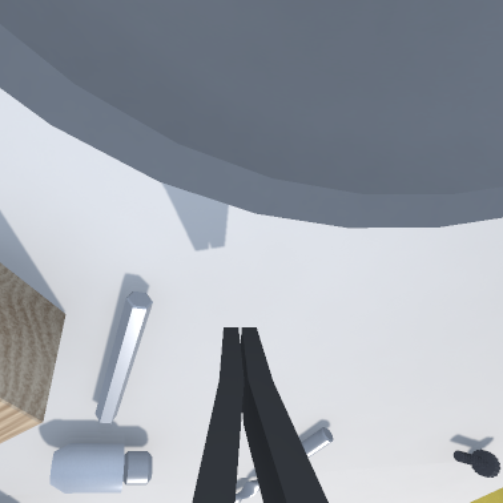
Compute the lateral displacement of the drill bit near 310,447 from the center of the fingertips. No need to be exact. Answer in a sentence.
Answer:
The sideways correction needed to align the end effector with the drill bit near 310,447 is 0.05 metres right.
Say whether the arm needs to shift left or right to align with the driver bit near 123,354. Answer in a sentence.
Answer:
The lateral correction needed for the driver bit near 123,354 is to the left.
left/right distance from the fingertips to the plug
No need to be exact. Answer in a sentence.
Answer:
The off-center distance of the plug from the gripper centerline is 0.06 metres left.
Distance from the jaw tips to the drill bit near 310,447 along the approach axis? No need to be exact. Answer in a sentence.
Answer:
The fingertips would come level with the drill bit near 310,447 after a forward move of 0.04 metres.
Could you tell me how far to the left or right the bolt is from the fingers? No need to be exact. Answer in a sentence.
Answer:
Relative to the jaws, the side-to-side position of the bolt is 0.15 metres right.
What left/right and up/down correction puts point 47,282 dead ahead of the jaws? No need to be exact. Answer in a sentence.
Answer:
Pointing the fingers straight at point 47,282 calls for a shift of 0.06 metres left and 0.01 metres up.
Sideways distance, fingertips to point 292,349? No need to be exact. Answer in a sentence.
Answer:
Laterally, point 292,349 lies away from the gripper tips by 0.03 metres right.
